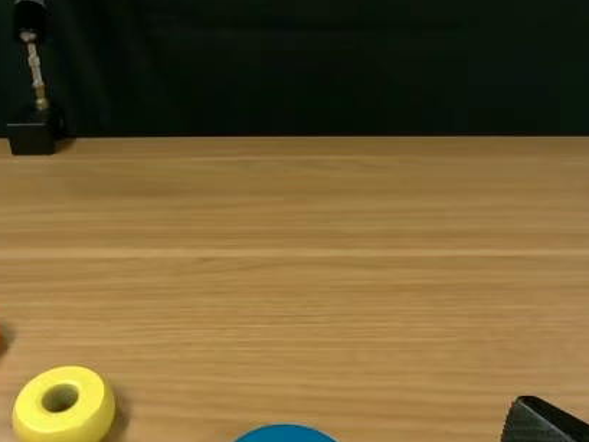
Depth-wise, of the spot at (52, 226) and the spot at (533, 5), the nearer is the spot at (52, 226).
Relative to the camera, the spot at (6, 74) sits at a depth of 66.1 cm.
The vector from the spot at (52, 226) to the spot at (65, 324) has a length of 13.0 cm.
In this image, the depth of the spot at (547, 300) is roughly 38.6 cm.
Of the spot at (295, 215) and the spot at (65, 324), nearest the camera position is the spot at (65, 324).
